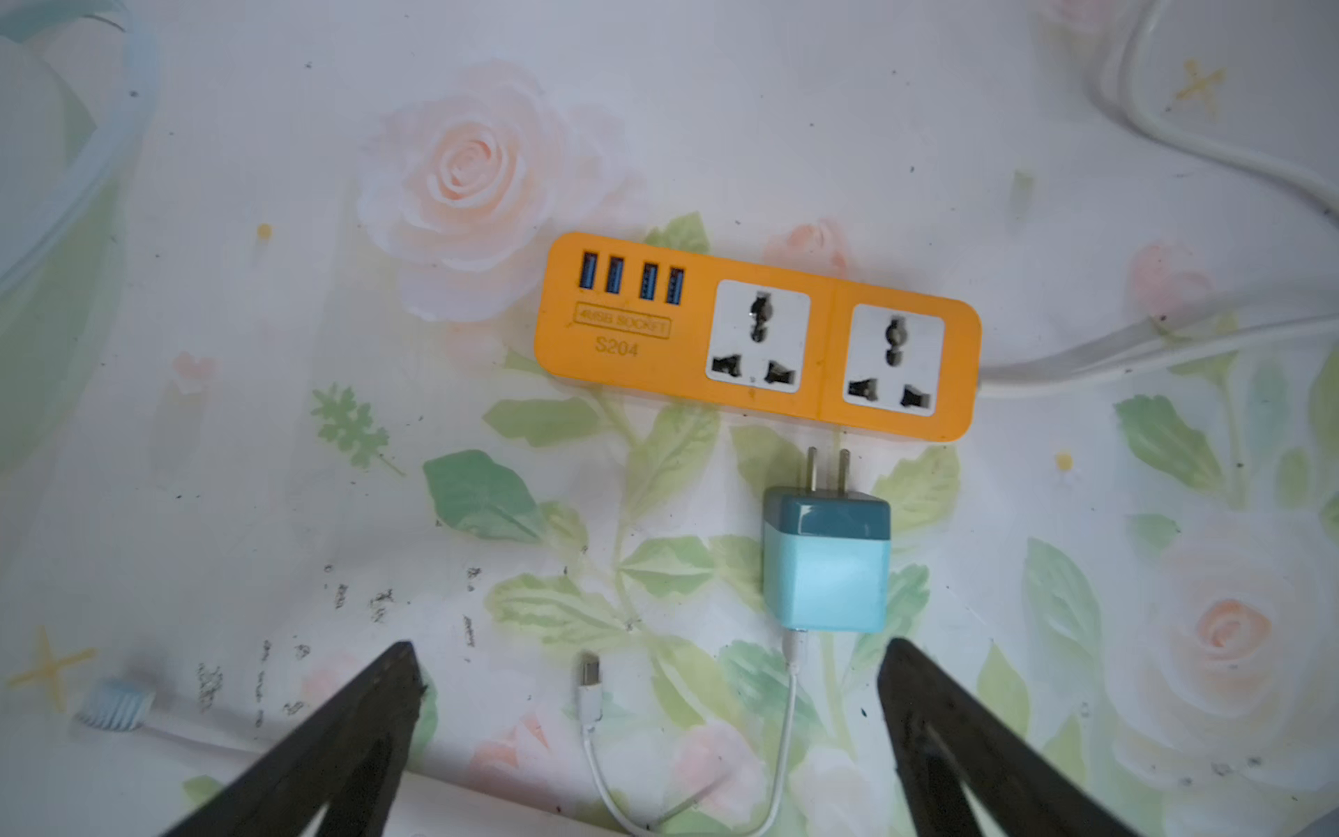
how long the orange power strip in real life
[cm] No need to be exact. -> Approx. 16 centimeters
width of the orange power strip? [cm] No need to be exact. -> Approx. 5 centimeters
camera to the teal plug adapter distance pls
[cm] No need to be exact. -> Approx. 17 centimeters
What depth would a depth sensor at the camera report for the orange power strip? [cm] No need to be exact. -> Approx. 17 centimeters
